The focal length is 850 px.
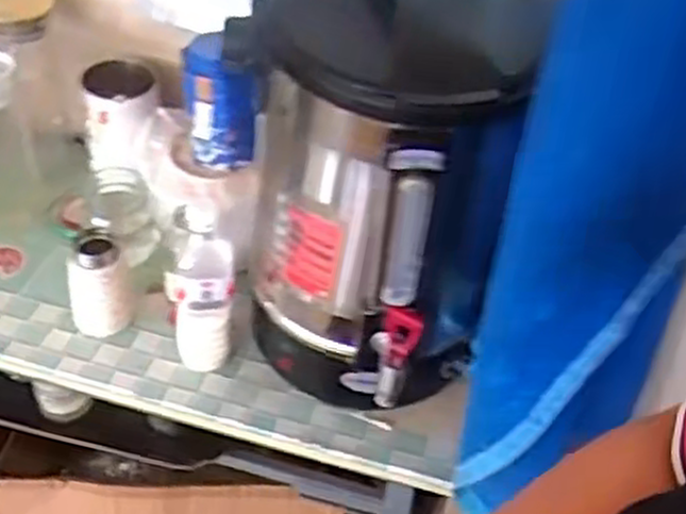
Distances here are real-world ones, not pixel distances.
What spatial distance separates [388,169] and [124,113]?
502mm

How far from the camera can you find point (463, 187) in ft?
2.348

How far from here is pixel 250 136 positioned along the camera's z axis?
1048mm

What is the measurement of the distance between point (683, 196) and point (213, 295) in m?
0.494

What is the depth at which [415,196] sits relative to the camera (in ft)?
2.358

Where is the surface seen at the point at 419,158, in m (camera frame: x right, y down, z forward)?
(0.062, -0.080, 0.684)

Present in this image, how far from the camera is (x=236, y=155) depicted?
1068 millimetres

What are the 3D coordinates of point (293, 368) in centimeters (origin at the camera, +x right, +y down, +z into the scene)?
(-5.8, 12.9, 98.0)

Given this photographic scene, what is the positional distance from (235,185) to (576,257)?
52.8 cm

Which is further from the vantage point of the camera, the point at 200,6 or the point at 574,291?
the point at 200,6

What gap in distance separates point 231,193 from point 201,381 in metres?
0.242

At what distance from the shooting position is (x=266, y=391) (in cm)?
100.4

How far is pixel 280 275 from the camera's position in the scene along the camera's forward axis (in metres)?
0.888

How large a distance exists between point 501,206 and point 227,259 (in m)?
0.329

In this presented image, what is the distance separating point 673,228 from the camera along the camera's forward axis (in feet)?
2.241

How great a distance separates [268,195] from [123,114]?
28.2 centimetres

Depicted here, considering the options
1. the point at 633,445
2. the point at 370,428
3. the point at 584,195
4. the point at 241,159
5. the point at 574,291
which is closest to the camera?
the point at 633,445

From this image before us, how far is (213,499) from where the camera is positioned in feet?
3.738

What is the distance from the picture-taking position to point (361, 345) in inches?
34.76

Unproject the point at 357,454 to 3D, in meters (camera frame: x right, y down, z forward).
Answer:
(0.017, 0.224, 0.961)

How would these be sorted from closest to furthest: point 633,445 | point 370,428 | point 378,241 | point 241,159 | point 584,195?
point 633,445 < point 584,195 < point 378,241 < point 370,428 < point 241,159

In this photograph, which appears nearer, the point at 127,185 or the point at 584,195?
the point at 584,195

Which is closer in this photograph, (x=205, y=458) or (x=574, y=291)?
(x=574, y=291)
